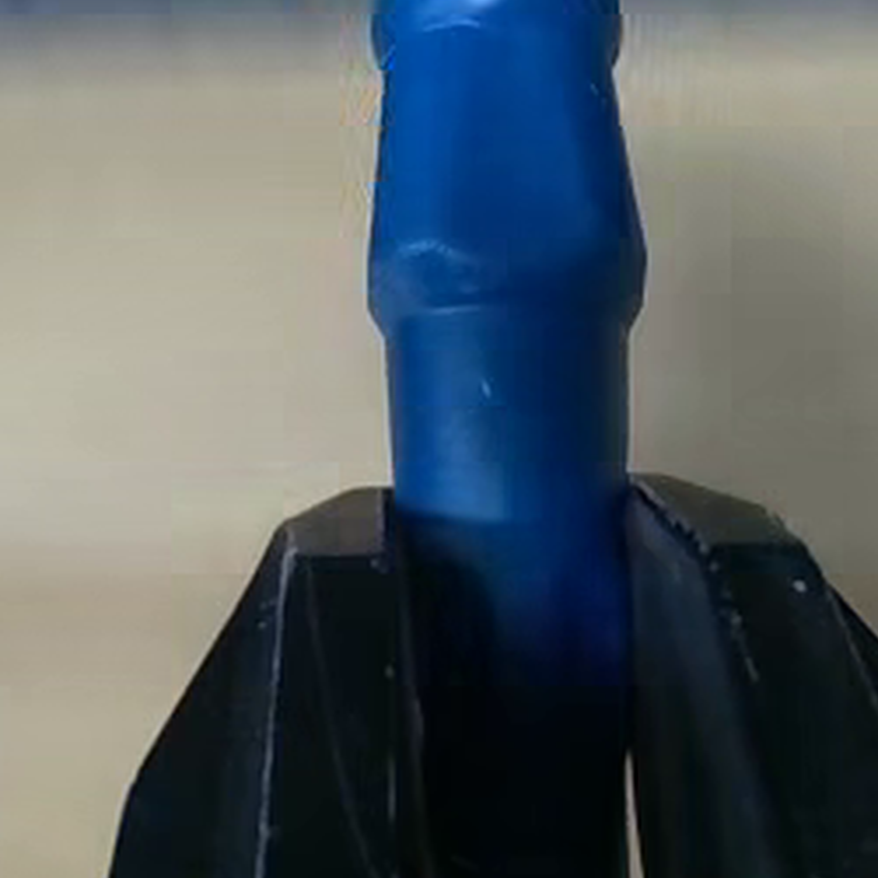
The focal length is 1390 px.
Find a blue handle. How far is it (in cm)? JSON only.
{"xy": [508, 239], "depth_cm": 9.3}
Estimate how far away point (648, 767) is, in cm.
8.6
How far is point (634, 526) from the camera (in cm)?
9.4
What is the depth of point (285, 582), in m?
0.085
